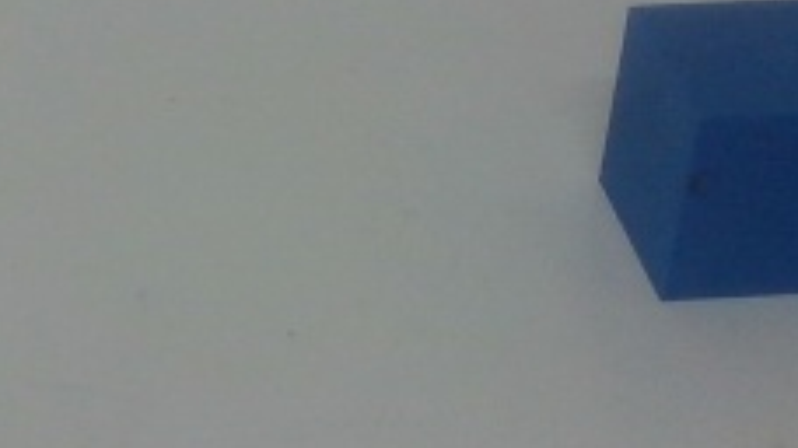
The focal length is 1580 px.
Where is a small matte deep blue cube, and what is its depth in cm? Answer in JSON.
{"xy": [768, 113], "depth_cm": 33.7}
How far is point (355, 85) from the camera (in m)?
0.449
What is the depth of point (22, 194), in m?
0.406
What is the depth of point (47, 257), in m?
0.385
